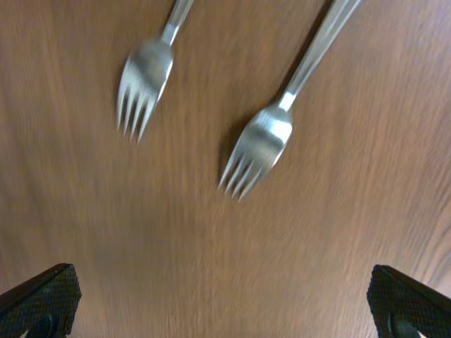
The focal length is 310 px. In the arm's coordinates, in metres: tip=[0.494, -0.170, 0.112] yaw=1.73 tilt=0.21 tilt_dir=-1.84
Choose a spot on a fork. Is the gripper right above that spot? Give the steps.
Fork: pixel (148, 65)
Where the gripper would land: (252, 168)
Error right in the picture ≈ -0.063 m
Error up in the picture ≈ 0.061 m
Picture right, in the arm's axes = (cos(yaw), sin(yaw)) = (cos(1.73), sin(1.73)) = (-0.159, 0.987)
Picture up, in the arm's axes = (-sin(yaw), cos(yaw)) = (-0.987, -0.159)
Move = error right × picture right + error up × picture up = -0.063 × (-0.159, 0.987) + 0.061 × (-0.987, -0.159) = (-0.050, -0.072) m
Goal = tip + move = (0.494, -0.170) + (-0.050, -0.072) = (0.444, -0.242) m
Length of the move = √((-0.050)² + (-0.072)²) = 0.088 m
Lined up (within 0.02 m)? 0.088 ≥ 0.02, so no
